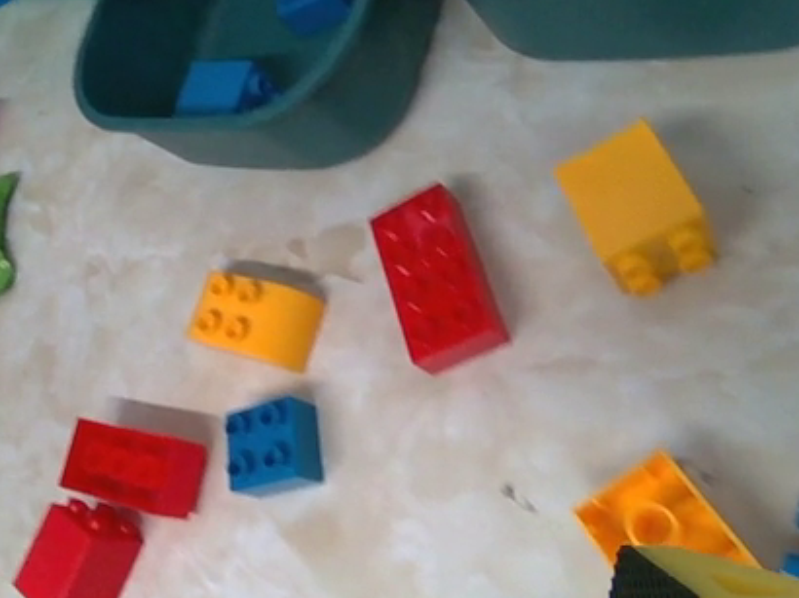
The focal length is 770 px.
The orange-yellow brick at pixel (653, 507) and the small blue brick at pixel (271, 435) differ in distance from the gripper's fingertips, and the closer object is the orange-yellow brick.
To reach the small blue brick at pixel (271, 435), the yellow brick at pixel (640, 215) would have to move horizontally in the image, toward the left.
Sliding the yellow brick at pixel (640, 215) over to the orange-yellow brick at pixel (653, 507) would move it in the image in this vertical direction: down.
